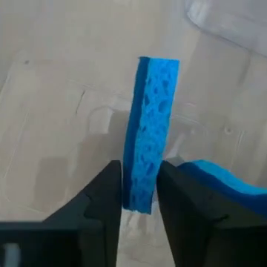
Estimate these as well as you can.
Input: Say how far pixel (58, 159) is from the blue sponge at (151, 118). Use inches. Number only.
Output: 5.0
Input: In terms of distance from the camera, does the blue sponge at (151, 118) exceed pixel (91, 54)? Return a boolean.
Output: False
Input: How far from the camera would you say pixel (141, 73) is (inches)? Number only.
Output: 3.5
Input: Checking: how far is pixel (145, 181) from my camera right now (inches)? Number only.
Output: 3.6
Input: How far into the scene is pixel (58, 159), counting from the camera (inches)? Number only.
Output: 7.6
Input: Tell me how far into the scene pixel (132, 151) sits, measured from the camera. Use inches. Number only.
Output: 3.6
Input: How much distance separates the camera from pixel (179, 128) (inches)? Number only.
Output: 8.2
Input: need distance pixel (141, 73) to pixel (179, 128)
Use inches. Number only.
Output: 5.0
